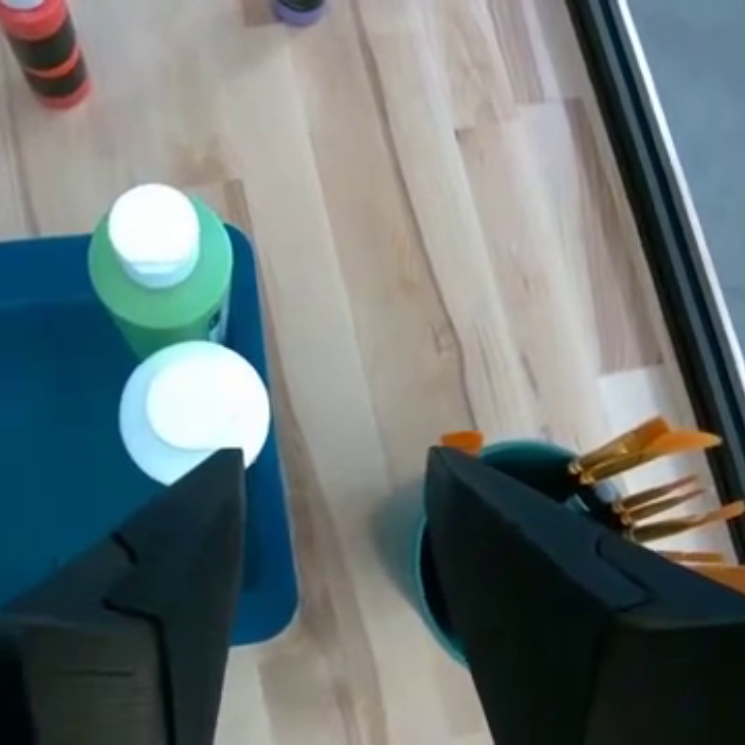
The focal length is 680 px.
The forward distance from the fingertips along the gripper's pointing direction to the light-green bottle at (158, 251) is 107 mm.
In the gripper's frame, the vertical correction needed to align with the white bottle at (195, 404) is 23 mm down.
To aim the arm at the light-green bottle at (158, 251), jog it 50 mm to the left and 17 mm up.
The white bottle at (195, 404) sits 196 mm from the camera.
